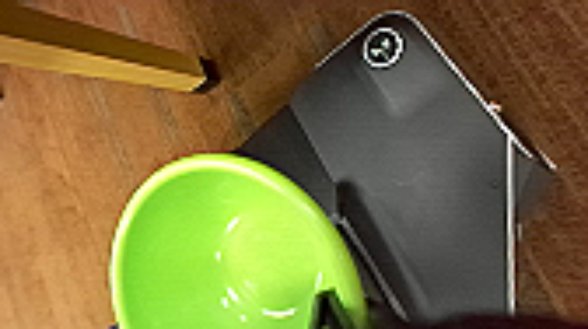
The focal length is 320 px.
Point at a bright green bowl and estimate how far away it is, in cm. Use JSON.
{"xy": [229, 250], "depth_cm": 16.8}
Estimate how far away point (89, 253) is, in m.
1.467
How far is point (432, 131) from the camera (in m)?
0.407
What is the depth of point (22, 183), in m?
1.799
